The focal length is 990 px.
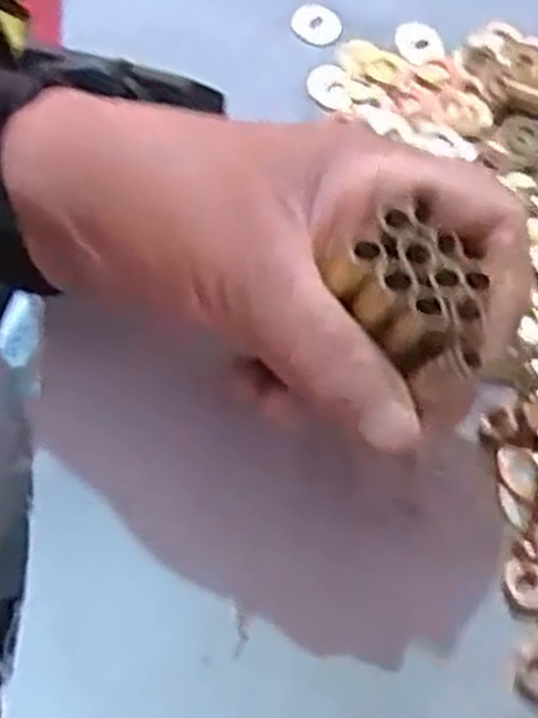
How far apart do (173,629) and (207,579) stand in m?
0.016

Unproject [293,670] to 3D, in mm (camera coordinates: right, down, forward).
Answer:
(8, 85, 293)

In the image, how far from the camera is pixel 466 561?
303 mm

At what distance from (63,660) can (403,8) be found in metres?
0.269

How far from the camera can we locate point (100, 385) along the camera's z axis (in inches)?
12.95

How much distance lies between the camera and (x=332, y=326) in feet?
0.794

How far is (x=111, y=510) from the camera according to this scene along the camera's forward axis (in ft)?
1.034

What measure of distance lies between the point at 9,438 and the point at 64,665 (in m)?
0.152

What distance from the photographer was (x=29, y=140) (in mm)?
271

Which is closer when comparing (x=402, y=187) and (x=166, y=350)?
(x=402, y=187)

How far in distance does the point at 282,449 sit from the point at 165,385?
44 mm

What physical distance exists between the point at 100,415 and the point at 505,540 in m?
0.131

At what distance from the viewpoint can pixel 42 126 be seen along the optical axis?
0.891 ft

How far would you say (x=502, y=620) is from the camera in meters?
0.296

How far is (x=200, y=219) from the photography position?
0.805 ft

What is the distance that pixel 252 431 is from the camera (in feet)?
1.046

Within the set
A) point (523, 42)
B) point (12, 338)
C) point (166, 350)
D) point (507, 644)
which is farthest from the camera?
point (12, 338)

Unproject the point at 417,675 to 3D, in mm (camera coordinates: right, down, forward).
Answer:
(42, 87, 293)

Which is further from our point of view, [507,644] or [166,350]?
[166,350]

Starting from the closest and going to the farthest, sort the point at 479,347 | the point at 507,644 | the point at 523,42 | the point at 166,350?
the point at 479,347, the point at 507,644, the point at 166,350, the point at 523,42

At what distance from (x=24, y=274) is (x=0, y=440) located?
5.60 inches

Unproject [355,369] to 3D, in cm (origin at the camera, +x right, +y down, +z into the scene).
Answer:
(2.1, 0.2, 24.3)

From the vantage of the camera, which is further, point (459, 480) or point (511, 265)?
point (459, 480)
